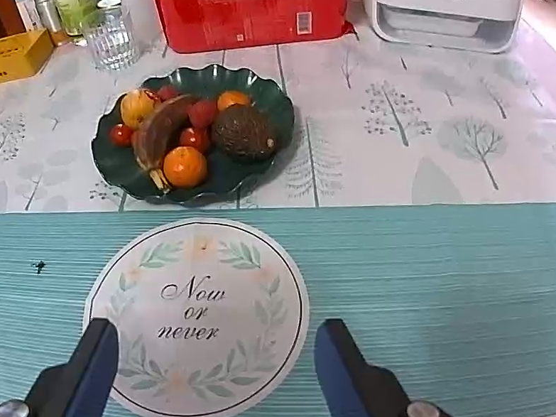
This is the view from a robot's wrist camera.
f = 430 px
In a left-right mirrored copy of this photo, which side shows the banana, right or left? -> right
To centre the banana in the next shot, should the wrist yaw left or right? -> left
